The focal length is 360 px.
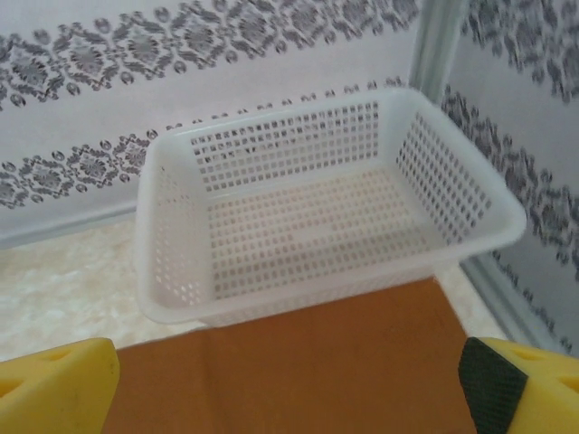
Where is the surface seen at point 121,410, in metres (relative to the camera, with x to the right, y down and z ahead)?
(-0.160, 0.180, 0.335)

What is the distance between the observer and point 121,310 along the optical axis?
40.6cm

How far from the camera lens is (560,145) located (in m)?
0.322

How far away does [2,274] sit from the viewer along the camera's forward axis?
1.492 feet

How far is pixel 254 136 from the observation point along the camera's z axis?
465 mm

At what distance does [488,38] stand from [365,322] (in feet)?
1.078

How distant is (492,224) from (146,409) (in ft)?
1.219

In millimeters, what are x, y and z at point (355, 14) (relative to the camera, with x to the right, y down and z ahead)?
(77, -239, 409)

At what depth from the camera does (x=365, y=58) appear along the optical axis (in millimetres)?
452

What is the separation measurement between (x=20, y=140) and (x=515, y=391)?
1.706ft

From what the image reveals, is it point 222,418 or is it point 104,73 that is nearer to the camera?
point 222,418

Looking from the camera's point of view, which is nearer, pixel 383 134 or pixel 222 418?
pixel 222 418

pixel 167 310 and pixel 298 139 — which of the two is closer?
pixel 167 310

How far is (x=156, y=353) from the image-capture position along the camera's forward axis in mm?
368

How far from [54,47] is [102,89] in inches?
2.25

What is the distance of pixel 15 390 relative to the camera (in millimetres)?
68

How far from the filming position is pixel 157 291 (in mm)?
310

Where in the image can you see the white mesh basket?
[272,127]
